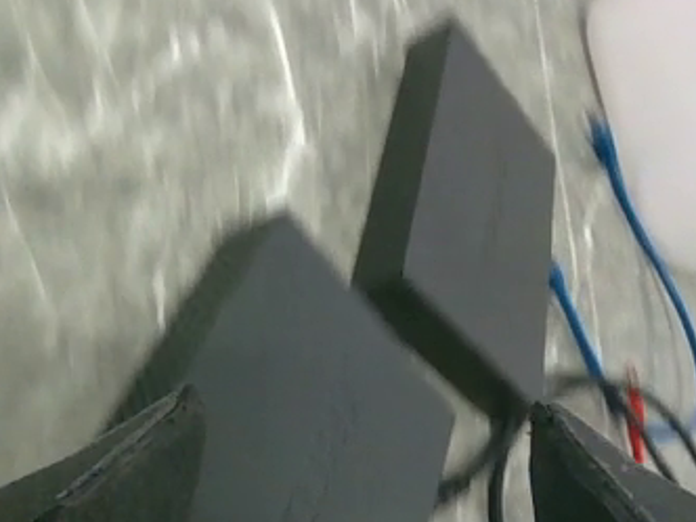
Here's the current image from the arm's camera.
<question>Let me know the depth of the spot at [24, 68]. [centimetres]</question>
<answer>22 cm</answer>
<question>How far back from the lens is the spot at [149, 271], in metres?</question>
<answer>0.23 m</answer>
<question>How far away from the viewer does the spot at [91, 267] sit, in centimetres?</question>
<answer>22 cm</answer>
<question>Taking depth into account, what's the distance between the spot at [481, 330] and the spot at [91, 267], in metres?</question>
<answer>0.15 m</answer>
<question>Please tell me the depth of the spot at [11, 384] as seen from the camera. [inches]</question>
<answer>7 in</answer>
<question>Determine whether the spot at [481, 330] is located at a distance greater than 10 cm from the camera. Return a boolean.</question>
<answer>true</answer>
